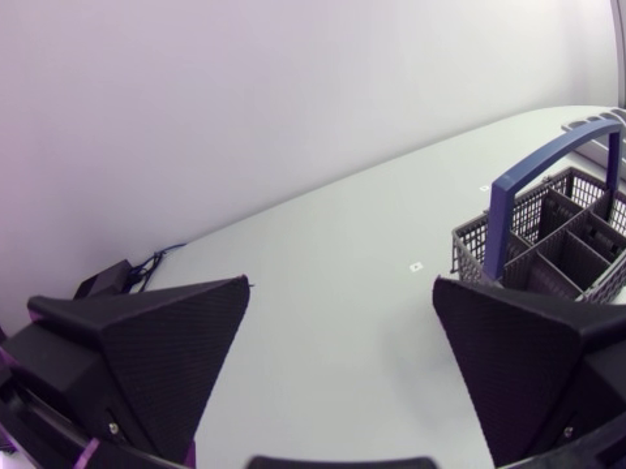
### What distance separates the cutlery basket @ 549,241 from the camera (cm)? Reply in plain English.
Around 22.4 centimetres.

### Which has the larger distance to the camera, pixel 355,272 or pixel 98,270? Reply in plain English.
It's pixel 98,270.

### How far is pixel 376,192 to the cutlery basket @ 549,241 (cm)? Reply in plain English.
I get 42.5 centimetres.

